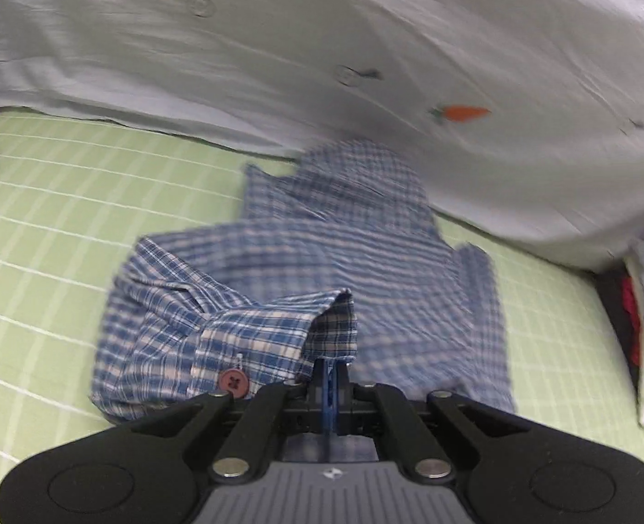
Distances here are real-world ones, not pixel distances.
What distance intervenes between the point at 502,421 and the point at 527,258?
1.728 feet

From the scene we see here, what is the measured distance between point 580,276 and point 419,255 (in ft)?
1.637

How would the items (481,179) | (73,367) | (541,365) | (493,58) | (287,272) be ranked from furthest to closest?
(481,179) > (541,365) > (493,58) > (287,272) > (73,367)

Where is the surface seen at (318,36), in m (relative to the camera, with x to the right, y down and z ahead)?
(-0.005, -0.241, 0.308)

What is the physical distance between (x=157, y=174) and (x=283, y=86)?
0.580 feet

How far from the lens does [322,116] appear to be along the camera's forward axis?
396 mm

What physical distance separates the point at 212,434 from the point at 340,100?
38.4cm

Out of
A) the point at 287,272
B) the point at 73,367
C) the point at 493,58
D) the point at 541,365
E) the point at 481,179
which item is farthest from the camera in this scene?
the point at 481,179

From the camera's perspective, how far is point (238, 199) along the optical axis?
1.097 ft

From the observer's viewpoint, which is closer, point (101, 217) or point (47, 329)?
point (47, 329)

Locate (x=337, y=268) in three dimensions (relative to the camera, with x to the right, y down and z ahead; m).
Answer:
(0.012, 0.005, 0.263)

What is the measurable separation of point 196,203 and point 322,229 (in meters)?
0.126

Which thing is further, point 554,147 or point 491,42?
point 554,147

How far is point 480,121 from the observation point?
362 mm

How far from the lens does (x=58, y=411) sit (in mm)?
150

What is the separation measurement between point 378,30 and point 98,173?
1.053 ft

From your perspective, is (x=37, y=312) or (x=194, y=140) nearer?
(x=37, y=312)

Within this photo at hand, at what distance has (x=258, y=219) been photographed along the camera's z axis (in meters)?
0.271

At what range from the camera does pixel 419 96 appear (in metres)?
0.350

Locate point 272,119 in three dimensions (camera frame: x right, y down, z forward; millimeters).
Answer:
(-62, -180, 402)

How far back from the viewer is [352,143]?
1.316 ft

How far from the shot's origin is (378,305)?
9.78 inches

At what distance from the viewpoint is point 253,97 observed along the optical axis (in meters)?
0.380
